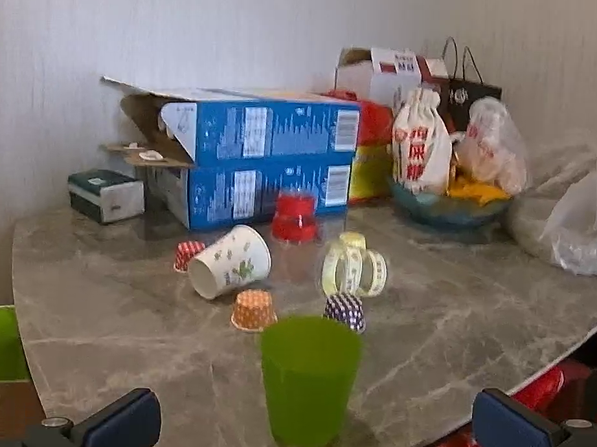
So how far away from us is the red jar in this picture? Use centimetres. Maybe 68 centimeters.
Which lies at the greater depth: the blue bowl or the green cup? Probably the blue bowl.
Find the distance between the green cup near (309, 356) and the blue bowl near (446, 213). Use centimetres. My estimate is 51 centimeters.
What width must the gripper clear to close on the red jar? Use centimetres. It measures about 6 centimeters.
